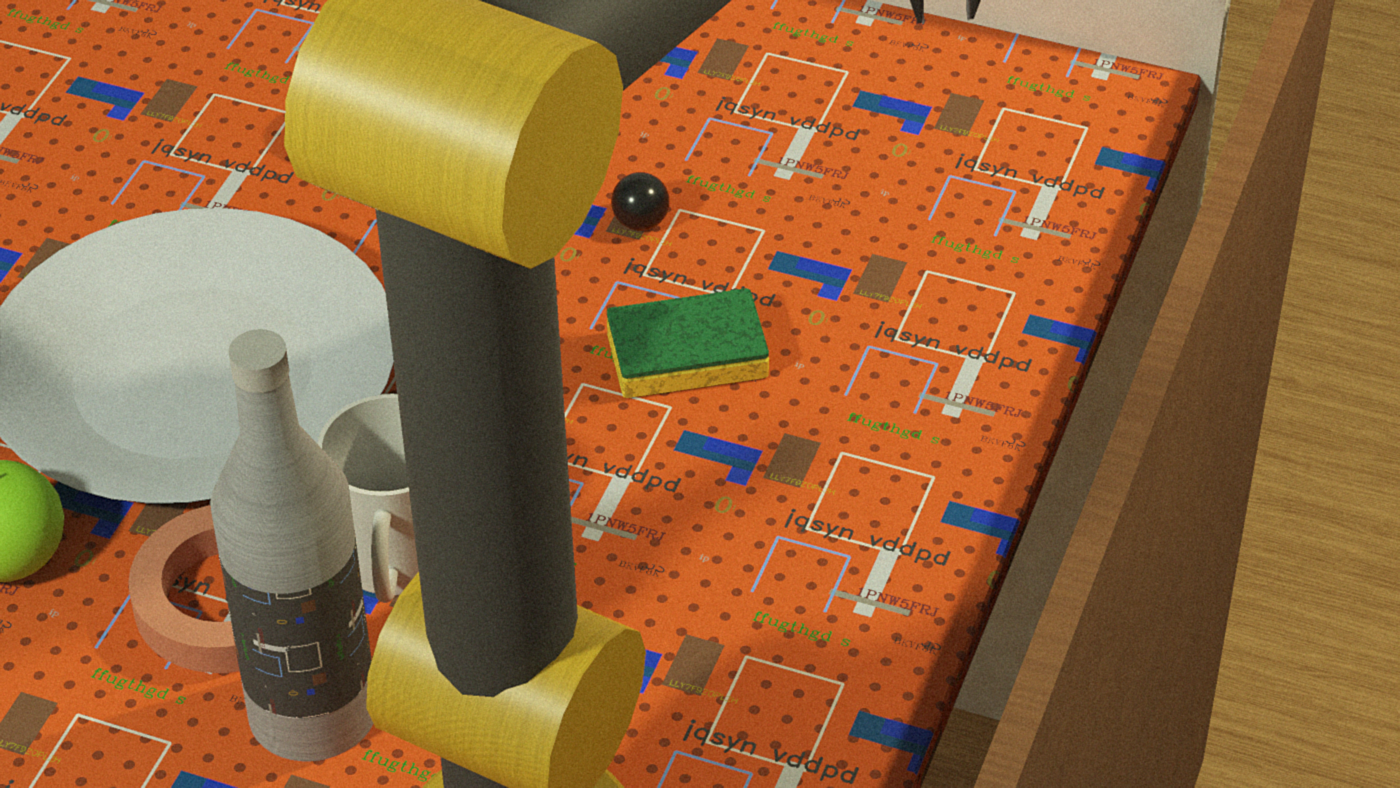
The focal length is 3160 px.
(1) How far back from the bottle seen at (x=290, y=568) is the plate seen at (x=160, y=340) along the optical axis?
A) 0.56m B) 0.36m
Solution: B)
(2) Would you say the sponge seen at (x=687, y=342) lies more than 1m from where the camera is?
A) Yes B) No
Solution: A)
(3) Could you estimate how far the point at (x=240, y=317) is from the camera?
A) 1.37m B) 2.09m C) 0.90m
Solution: B)
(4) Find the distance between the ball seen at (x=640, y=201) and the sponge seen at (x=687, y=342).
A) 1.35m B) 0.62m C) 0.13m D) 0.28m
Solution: C)
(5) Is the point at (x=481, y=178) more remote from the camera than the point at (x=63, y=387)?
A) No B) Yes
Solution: A)
